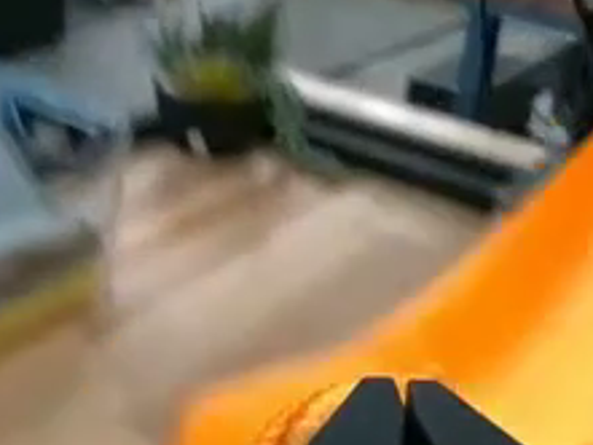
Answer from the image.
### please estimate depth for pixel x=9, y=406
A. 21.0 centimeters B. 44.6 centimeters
B.

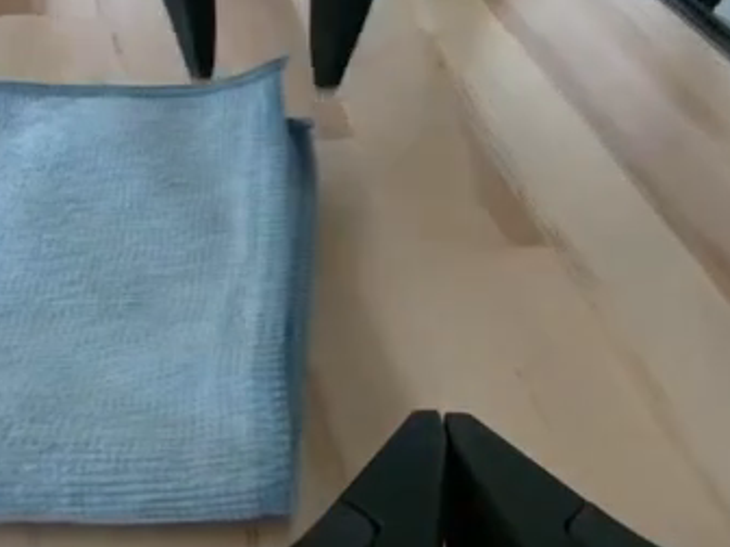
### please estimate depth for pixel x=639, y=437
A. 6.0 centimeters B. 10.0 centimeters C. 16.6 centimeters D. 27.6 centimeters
C.

